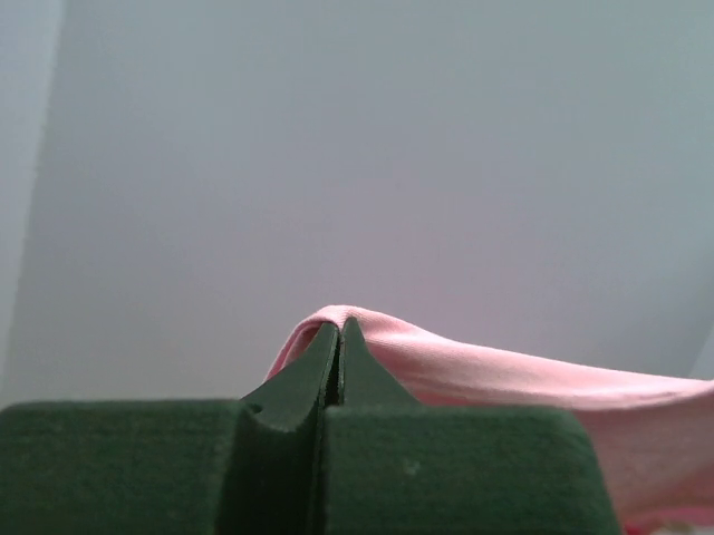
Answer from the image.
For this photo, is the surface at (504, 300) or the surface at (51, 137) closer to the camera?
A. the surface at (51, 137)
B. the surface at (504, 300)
A

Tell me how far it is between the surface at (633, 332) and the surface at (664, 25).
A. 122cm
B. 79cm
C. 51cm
C

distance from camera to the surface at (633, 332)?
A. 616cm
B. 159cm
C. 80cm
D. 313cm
C

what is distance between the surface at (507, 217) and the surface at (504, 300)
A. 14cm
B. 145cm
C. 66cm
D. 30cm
A

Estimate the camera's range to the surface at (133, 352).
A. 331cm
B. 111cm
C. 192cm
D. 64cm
D

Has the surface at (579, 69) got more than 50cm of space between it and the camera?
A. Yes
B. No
A

